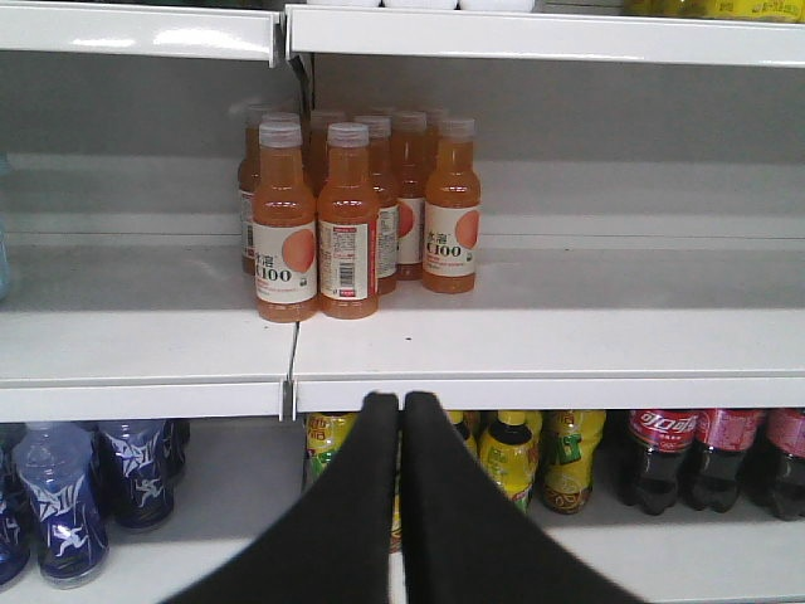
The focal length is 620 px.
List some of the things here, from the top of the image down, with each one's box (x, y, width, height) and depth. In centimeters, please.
- orange juice bottle: [238, 104, 34, 172]; 70.6 cm
- orange juice bottle: [423, 107, 25, 69]; 72.0 cm
- orange juice bottle: [307, 109, 39, 86]; 65.4 cm
- orange juice bottle: [391, 112, 35, 169]; 70.8 cm
- orange juice bottle: [355, 116, 44, 178]; 65.5 cm
- orange juice bottle: [423, 117, 57, 176]; 68.3 cm
- orange juice bottle: [253, 121, 65, 201]; 59.7 cm
- orange juice bottle: [317, 123, 63, 195]; 60.9 cm
- dark cola bottle: [765, 408, 40, 112]; 77.2 cm
- dark cola bottle: [619, 409, 79, 106]; 77.0 cm
- dark cola bottle: [682, 409, 81, 104]; 76.9 cm
- yellow drink bottle: [542, 410, 64, 105]; 75.8 cm
- yellow drink bottle: [479, 410, 57, 102]; 67.0 cm
- blue plastic bottle: [98, 419, 76, 112]; 74.0 cm
- blue plastic bottle: [14, 423, 94, 165]; 63.2 cm

